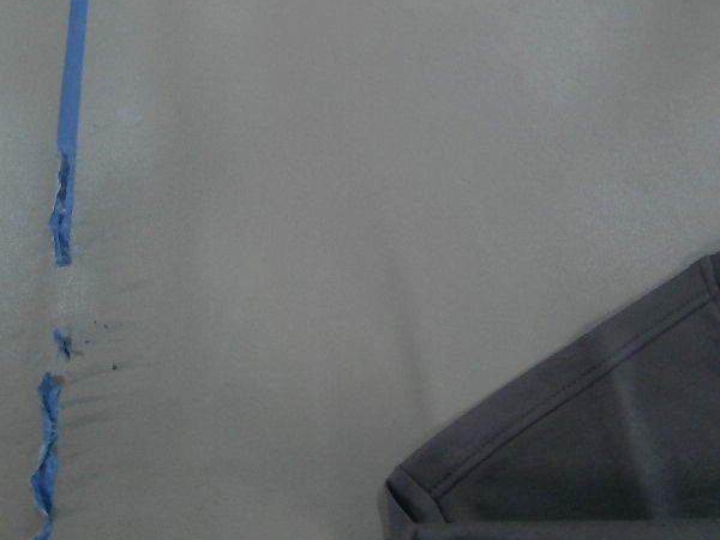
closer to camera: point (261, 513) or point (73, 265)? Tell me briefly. Going with point (261, 513).
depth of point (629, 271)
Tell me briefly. It's about 8.3 inches away.
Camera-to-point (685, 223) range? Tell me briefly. 8.5 inches from the camera.
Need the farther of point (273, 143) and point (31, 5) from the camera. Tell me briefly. The more distant is point (31, 5).
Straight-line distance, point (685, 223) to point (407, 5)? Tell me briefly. Somewhere around 6.2 inches.
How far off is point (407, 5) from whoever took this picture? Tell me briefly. It's roughly 10.5 inches from the lens.
